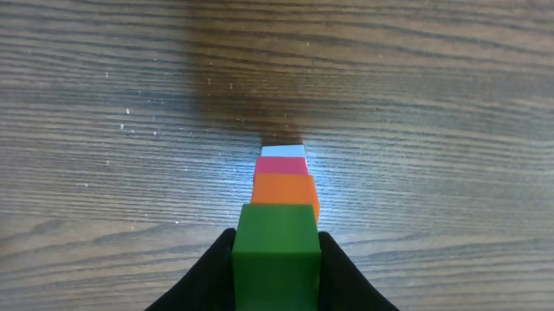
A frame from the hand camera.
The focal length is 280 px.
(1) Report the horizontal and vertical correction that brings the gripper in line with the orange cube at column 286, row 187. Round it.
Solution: Right: 0 cm, up: 1 cm.
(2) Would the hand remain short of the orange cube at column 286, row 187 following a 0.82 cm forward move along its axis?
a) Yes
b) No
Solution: a
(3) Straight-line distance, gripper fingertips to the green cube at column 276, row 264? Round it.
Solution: 2 cm.
